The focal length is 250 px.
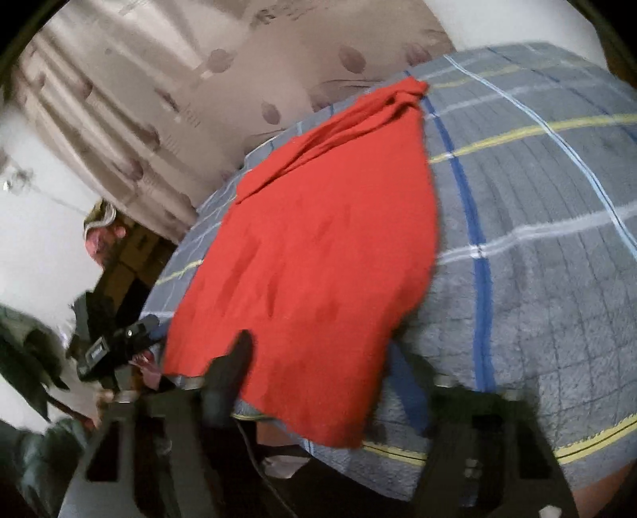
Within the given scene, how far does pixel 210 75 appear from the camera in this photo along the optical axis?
47.3cm

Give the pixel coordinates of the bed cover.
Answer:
(537, 239)

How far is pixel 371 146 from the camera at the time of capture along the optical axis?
0.25 meters

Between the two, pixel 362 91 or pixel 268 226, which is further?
pixel 362 91

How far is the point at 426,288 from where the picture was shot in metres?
0.12

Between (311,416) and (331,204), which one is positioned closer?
(311,416)

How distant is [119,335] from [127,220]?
119.3cm

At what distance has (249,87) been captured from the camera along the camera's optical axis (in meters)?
0.51

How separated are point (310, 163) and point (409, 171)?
0.650ft

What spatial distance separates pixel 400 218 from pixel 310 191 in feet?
0.48

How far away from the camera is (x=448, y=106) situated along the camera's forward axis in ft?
0.73

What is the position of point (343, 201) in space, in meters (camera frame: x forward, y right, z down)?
(0.215, 0.023, -0.063)

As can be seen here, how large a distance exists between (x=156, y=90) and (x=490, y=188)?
87.0 cm

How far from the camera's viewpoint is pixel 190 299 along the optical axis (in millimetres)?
321

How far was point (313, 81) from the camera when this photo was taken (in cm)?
47.3

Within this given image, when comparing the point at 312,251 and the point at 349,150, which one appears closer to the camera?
the point at 312,251

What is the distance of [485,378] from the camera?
0.259 ft

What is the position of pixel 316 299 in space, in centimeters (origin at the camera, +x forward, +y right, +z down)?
(15.8, -0.1, 1.9)
